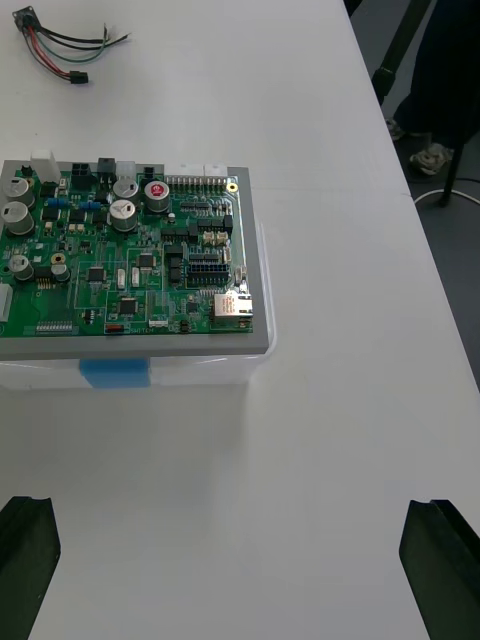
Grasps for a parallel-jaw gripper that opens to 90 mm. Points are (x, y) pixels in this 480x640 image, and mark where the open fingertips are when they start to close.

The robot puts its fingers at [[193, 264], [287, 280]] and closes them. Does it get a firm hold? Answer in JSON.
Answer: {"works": false, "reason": "misses"}

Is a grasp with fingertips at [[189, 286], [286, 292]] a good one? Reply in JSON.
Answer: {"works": false, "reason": "slips"}

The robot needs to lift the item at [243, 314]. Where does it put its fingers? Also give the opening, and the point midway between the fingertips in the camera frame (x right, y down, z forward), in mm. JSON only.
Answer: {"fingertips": [[185, 303], [285, 318]], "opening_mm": 67, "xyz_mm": [1, -7, 262]}

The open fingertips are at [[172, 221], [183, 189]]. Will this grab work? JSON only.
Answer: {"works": false, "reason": "slips"}

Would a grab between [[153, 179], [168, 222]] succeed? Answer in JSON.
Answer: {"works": true}

